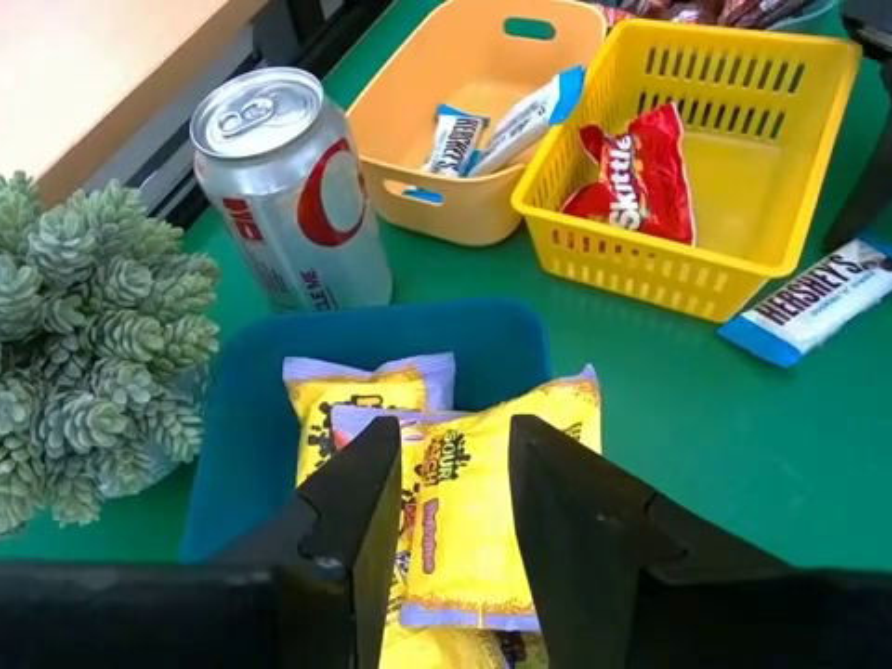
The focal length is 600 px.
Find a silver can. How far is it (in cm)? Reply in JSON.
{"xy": [279, 175], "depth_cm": 22.2}
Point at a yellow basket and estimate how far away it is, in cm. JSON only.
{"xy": [757, 84], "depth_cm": 30.7}
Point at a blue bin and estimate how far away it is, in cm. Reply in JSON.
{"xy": [493, 335], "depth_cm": 23.9}
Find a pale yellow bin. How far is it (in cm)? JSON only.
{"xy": [469, 65], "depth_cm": 39.0}
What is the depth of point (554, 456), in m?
0.085
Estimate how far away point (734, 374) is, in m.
0.263
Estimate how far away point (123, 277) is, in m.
0.217
